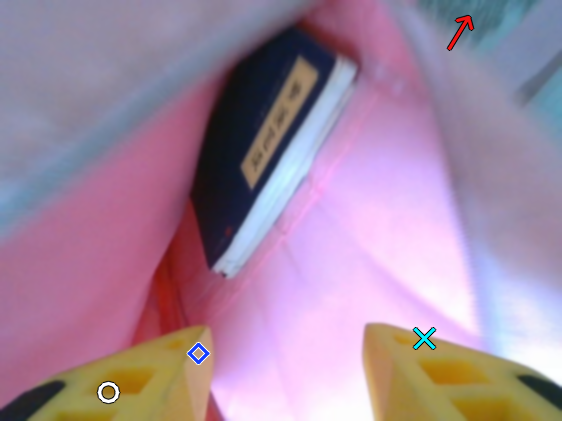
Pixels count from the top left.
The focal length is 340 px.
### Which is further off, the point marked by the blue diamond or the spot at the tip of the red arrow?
spot at the tip of the red arrow

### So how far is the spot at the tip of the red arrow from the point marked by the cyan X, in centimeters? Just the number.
19.9

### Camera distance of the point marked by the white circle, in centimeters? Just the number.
6.8

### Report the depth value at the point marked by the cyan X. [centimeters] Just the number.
7.9

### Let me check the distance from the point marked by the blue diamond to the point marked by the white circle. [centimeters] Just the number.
2.0

